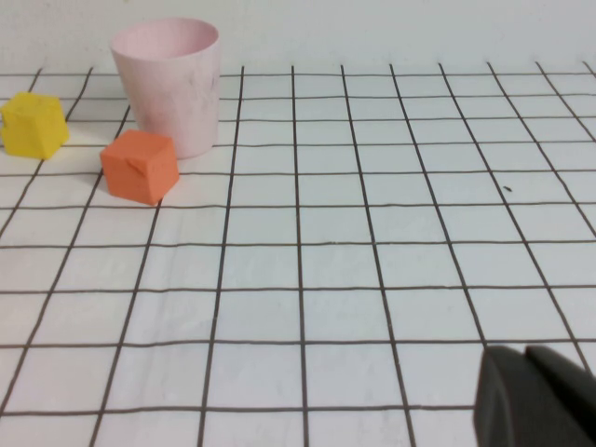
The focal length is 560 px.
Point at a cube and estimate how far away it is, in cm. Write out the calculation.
Pixel: (33, 132)
Endpoints: (34, 94), (34, 157)
Apparent size = 157 − 94 = 63 px
Physical size ≈ 4.3 cm
Distance = focal length × physical size ÷ apparent size = 560 × 4.3 ÷ 63 = 38.2 cm
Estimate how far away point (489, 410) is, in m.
0.107
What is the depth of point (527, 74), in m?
0.486
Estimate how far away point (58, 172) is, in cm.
37.2
